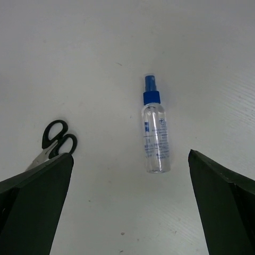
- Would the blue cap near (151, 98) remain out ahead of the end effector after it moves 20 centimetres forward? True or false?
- false
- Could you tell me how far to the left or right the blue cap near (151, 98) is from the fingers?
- right: 2.4 centimetres
